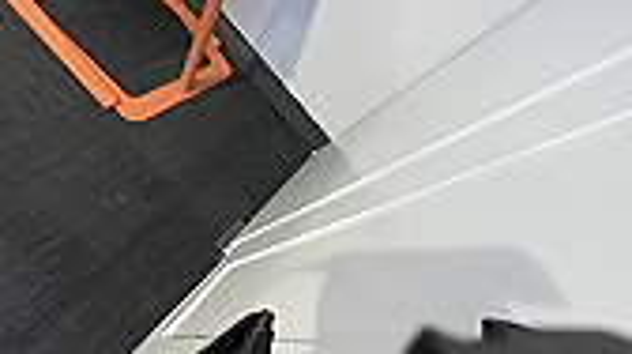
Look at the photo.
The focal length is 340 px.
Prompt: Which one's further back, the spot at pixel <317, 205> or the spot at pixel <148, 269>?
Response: spot at pixel <148, 269>

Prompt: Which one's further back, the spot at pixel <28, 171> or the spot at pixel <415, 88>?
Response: spot at pixel <415, 88>

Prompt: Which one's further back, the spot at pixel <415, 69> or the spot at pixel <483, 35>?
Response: spot at pixel <415, 69>

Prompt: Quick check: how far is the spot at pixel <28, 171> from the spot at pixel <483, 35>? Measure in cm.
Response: 108

